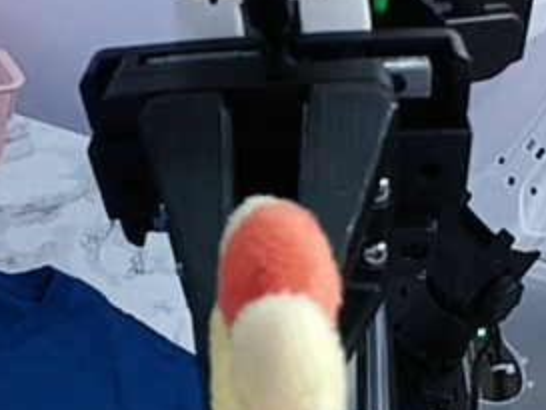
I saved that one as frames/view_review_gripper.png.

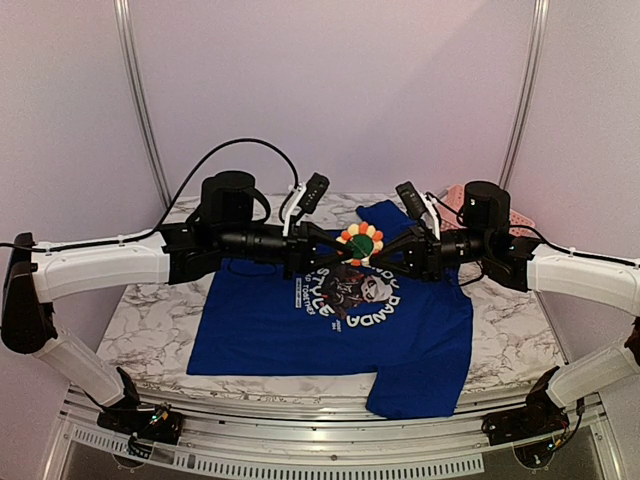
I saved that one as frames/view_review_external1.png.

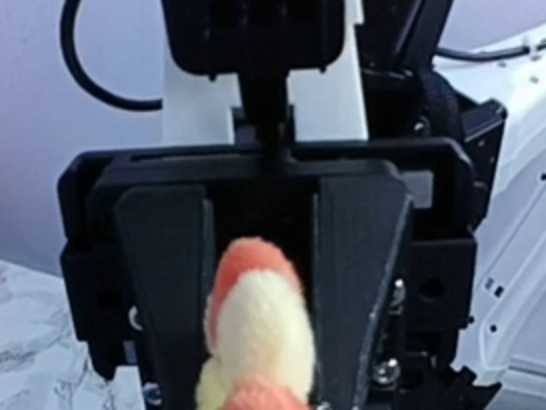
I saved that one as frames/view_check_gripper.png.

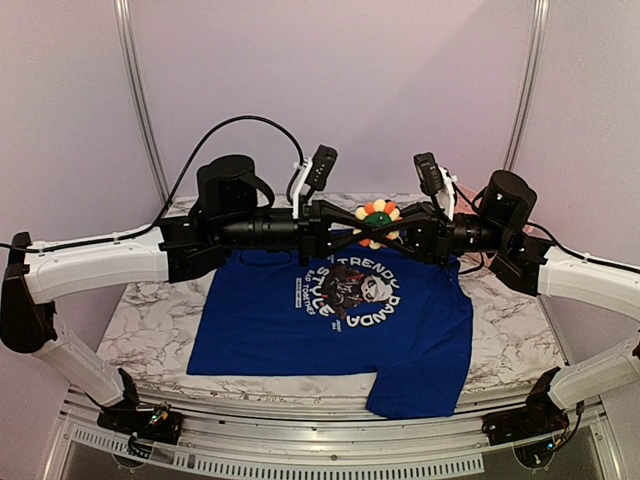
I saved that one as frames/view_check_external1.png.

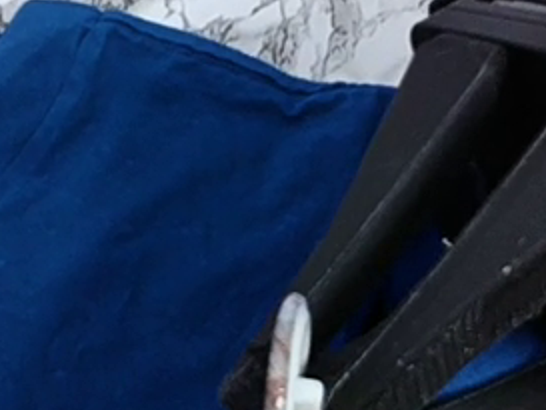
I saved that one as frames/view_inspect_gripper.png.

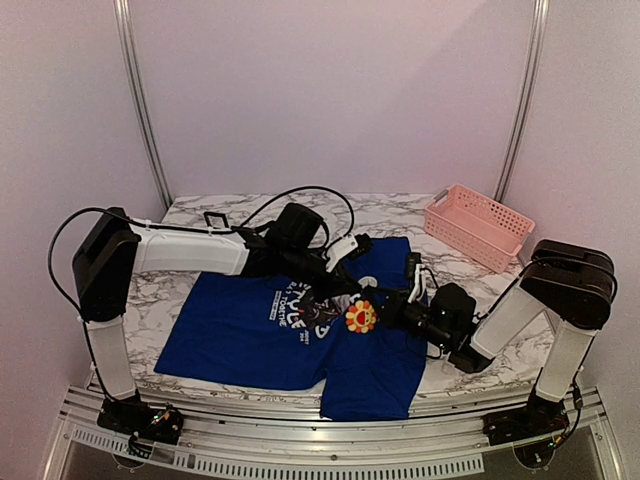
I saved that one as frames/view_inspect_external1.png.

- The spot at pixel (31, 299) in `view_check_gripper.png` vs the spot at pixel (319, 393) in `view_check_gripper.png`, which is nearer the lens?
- the spot at pixel (319, 393) in `view_check_gripper.png`
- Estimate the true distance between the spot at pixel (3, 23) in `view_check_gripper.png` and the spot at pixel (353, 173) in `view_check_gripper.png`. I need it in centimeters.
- 59.4 centimeters
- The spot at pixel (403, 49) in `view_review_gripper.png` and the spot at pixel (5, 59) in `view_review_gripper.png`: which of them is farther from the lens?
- the spot at pixel (5, 59) in `view_review_gripper.png`
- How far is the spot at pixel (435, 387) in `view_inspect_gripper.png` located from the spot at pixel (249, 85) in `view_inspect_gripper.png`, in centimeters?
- 17.5 centimeters
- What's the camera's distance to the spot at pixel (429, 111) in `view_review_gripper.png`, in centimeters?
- 17.3 centimeters
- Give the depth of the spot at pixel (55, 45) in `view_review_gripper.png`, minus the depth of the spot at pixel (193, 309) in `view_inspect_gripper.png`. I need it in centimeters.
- 47.3 centimeters
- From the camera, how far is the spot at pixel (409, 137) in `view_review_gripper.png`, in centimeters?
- 16.9 centimeters
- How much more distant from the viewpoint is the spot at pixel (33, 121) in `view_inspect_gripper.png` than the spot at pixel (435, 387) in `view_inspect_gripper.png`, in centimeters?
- 14.0 centimeters
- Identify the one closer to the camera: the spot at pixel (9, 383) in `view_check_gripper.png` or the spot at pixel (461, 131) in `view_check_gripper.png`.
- the spot at pixel (461, 131) in `view_check_gripper.png`
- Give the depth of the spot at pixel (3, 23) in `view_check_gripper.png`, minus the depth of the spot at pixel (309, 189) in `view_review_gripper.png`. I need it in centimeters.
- 49.6 centimeters
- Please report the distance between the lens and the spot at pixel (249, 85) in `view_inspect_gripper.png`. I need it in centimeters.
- 24.9 centimeters
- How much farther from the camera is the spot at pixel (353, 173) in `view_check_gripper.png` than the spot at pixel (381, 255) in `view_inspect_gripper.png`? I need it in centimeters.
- 3.1 centimeters
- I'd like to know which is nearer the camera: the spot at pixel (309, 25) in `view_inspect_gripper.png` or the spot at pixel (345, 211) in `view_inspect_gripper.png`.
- the spot at pixel (345, 211) in `view_inspect_gripper.png`
